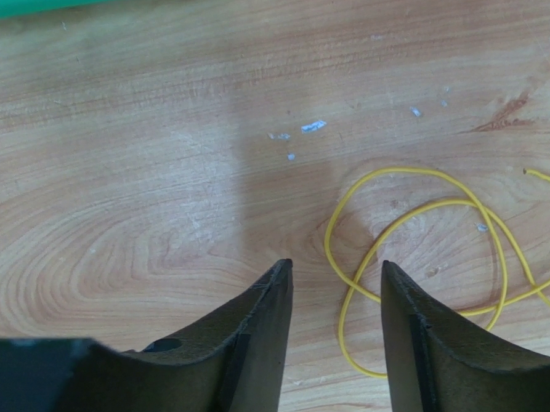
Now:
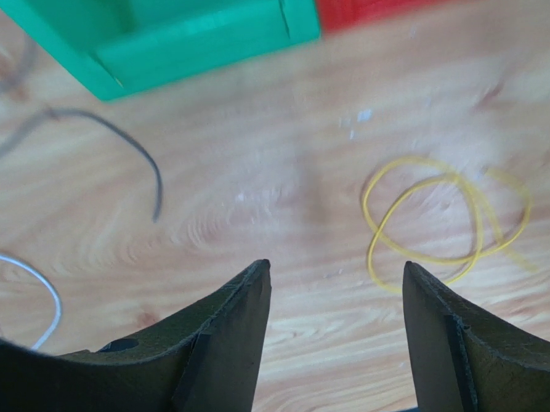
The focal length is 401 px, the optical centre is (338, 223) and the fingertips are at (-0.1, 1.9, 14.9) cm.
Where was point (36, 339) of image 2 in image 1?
out of view
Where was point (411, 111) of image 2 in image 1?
[389, 123]
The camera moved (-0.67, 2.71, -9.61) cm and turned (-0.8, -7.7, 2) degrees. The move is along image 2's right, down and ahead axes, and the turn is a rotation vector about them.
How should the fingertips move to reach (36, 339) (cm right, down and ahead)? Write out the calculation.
Match in image 1: out of view, so can't triangulate
Estimated depth: about 27.5 cm
Right of the camera: about -21.0 cm
Down from the camera: about 8.1 cm
From the fingertips = (right, down, depth) - fingertips = (-21.0, 8.1, 27.5) - (-0.1, 1.9, 14.9) = (-20.9, 6.2, 12.6) cm
Would closing now pinch that exact spot? no
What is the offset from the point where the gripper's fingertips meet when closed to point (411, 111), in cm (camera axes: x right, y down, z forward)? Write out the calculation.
Match in image 1: (389, 123)
Lens distortion: small
Corrected for the turn = (389, 123) rotated by (0.8, 7.7, -2) degrees = (442, 112)
Disparity in x = 442 - 411 = 31 px
Pixels from centre = 442 - 338 = 104 px
Depth = (focal length * move right - pixels from centre * move ahead) / disparity = (401 * (-0.67) - 104 * (-9.61)) / 31 = (-268.67 - (-999.44)) / 31 = 730.77 / 31 = 23.6 cm
Right of the camera = (x - centre x) * depth / focal length = (411 - 338) * 23.6 / 401 = 4.3 cm
Down from the camera = (y - centre y) * depth / focal length = (111 - 223) * 23.6 / 401 = -6.6 cm
From the fingertips = (right, down, depth) - fingertips = (4.3, -6.6, 23.6) - (-0.1, 1.9, 14.9) = (4.4, -8.5, 8.7) cm
Would closing now pinch that exact spot? no
